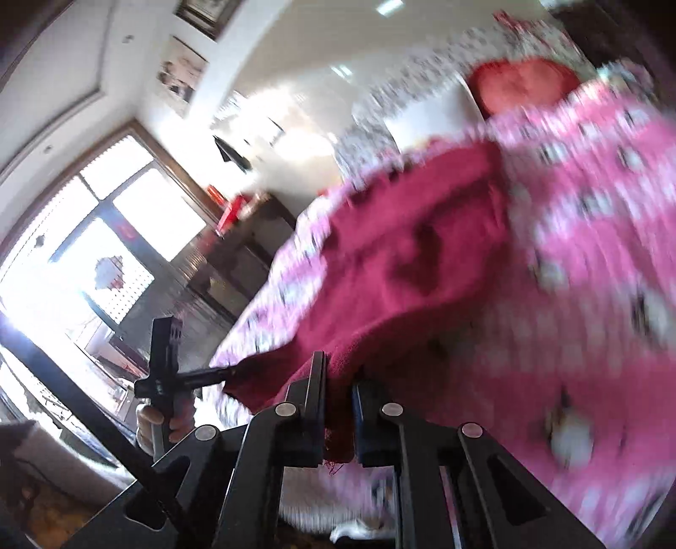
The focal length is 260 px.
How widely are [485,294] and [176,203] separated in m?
3.002

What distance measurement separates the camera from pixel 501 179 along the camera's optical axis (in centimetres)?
24.4

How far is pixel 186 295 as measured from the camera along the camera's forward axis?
238.1 centimetres

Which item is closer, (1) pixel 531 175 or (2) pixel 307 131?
(1) pixel 531 175

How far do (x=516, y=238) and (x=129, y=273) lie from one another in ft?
9.240

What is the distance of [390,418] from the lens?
0.237 feet

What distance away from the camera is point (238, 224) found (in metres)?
2.082

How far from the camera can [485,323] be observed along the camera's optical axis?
195 mm

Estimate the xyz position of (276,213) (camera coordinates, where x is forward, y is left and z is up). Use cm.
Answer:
(214.3, 49.2, 67.4)

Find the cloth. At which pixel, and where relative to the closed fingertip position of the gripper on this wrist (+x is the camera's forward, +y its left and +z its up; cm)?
[401,261], offset (17.5, -8.2, 7.2)

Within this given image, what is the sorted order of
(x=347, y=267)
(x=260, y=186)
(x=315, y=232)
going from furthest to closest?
(x=260, y=186) → (x=315, y=232) → (x=347, y=267)

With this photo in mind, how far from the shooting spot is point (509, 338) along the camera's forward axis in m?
0.170

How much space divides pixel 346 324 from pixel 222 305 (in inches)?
94.84

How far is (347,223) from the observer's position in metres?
0.503

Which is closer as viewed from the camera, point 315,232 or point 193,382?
point 193,382

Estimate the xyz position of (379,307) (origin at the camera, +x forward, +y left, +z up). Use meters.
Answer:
(0.299, -0.054, -0.020)

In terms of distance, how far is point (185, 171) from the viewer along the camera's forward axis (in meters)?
2.363

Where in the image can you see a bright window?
(105,228)

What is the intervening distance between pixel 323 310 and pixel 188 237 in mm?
2610
